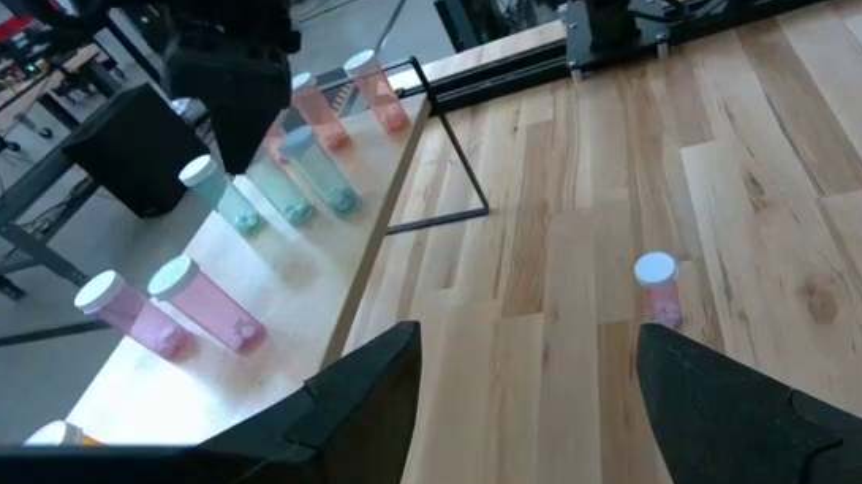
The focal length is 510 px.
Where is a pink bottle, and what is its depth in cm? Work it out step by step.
Pixel: (181, 285)
Endpoints: (162, 268), (249, 348)
Size in the image = √((249 - 162)² + (348 - 268)²) = 118 px
Physical size ≈ 6.6 cm
Distance = focal length × physical size / size in the image = 510 × 6.6 / 118 = 28.5 cm
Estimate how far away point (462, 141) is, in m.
0.674
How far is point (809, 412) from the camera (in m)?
0.068
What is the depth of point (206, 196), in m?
0.381
